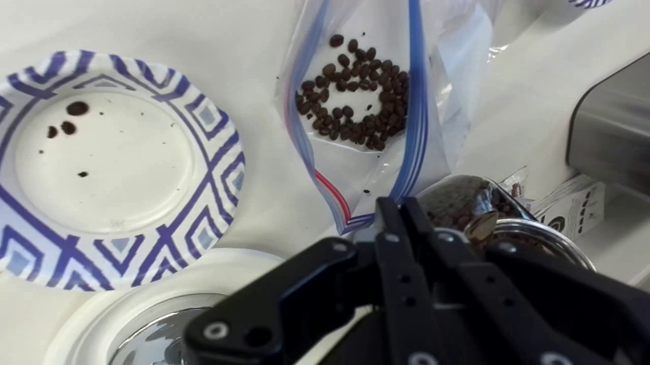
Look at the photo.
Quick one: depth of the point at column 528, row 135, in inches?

I'd say 17 inches.

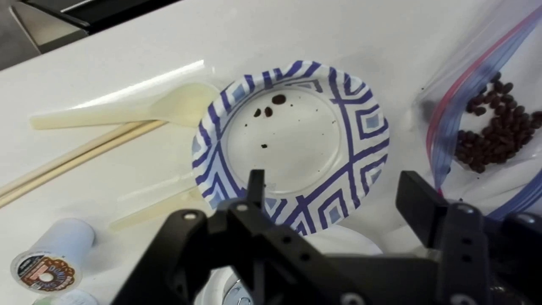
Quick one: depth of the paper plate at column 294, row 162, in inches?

I'd say 11 inches.

